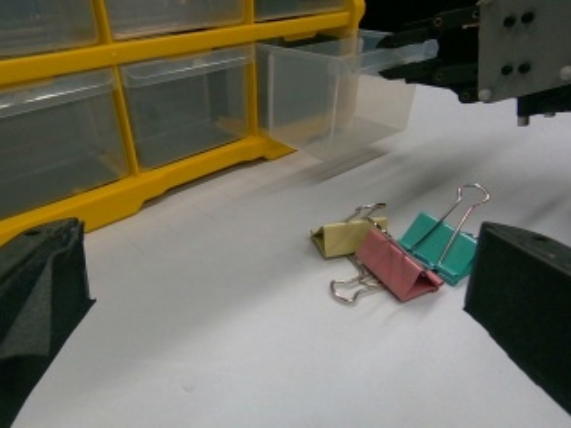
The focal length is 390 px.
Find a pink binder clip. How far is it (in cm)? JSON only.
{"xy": [409, 280], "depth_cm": 20.2}
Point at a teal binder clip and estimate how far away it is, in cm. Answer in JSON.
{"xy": [436, 241], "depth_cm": 22.8}
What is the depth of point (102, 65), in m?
0.246
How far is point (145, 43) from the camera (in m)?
0.259
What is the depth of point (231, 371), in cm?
17.5
